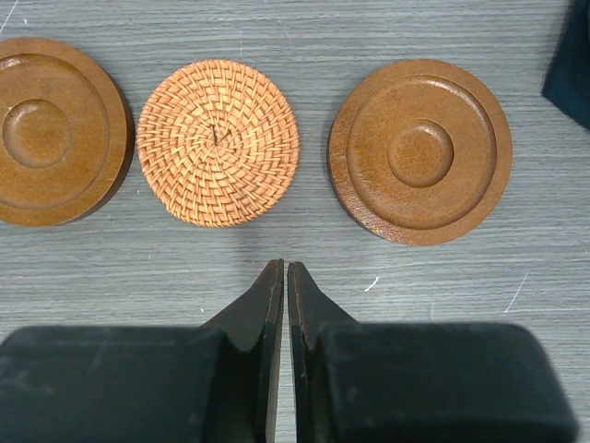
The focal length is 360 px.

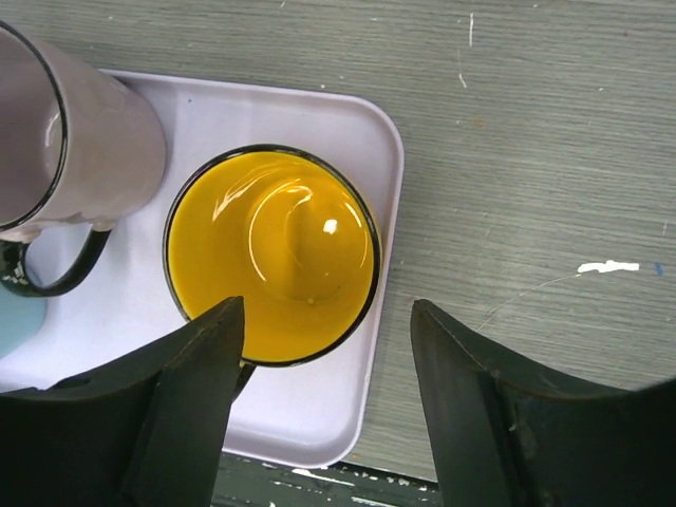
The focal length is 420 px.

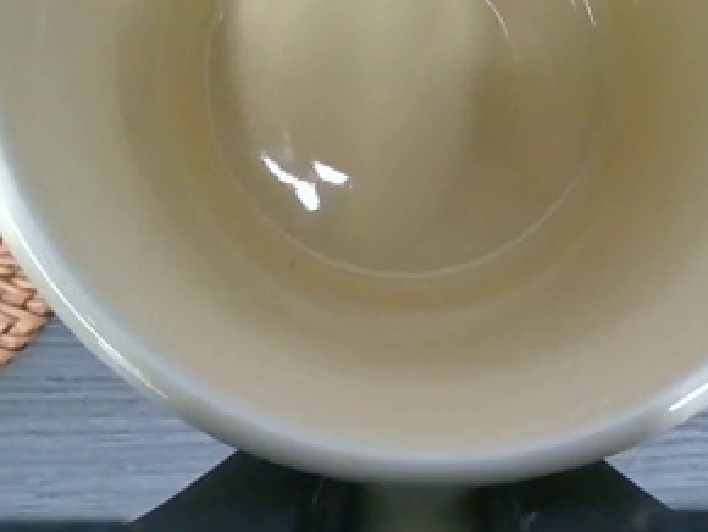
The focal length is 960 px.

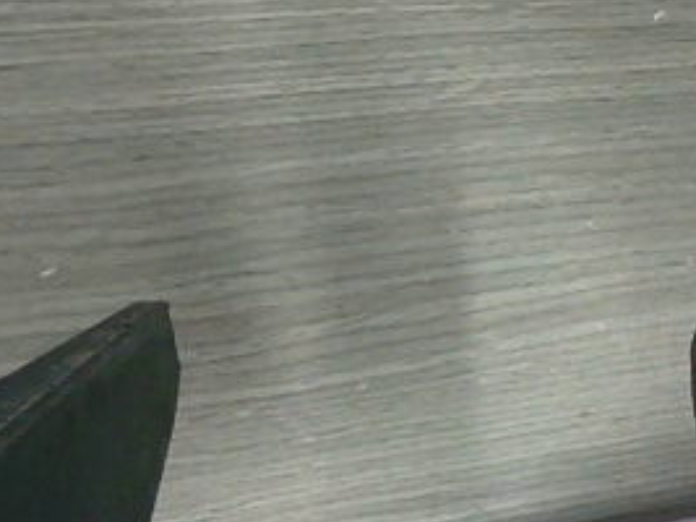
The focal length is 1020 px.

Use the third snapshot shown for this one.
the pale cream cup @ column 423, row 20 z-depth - 13.2 centimetres
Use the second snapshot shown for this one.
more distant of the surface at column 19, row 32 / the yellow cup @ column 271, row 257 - the yellow cup @ column 271, row 257
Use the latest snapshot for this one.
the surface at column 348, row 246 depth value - 24.1 centimetres
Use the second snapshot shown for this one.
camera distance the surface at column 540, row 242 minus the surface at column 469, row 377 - 14.5 centimetres
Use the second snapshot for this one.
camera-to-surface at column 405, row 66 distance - 22.9 centimetres
